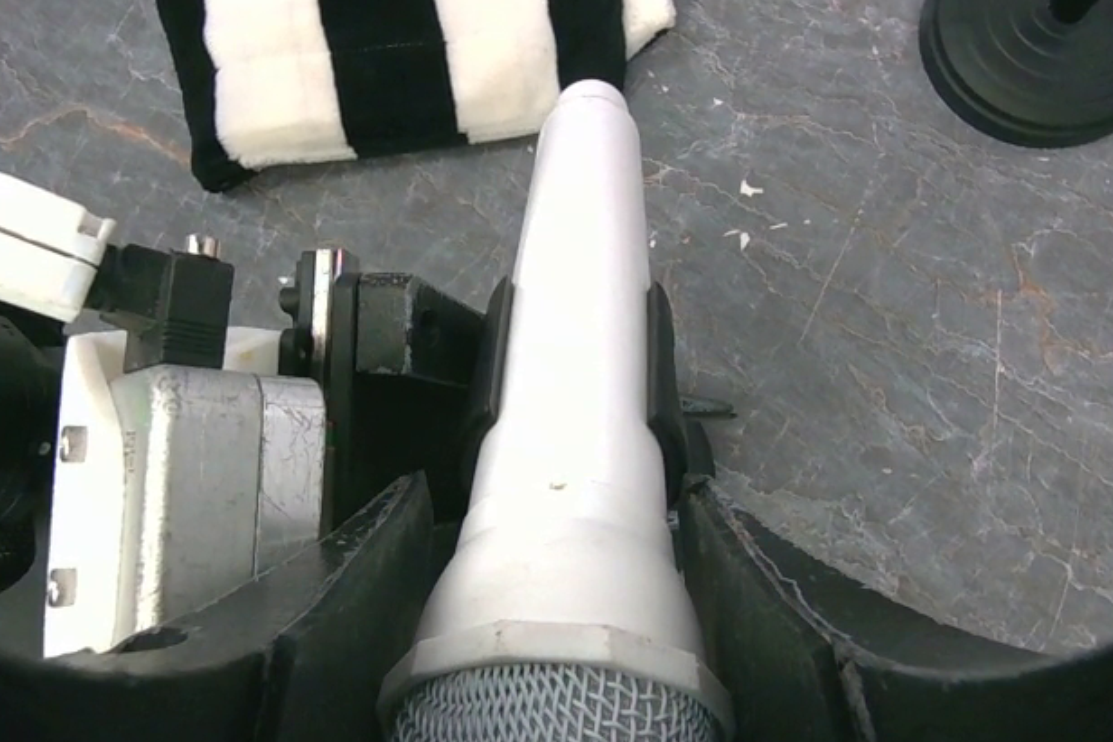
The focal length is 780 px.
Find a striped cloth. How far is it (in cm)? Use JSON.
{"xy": [342, 62], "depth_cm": 35.9}
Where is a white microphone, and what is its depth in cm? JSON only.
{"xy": [555, 699], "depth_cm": 8.8}
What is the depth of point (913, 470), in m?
0.343
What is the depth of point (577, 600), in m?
0.102
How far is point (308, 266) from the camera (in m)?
0.170
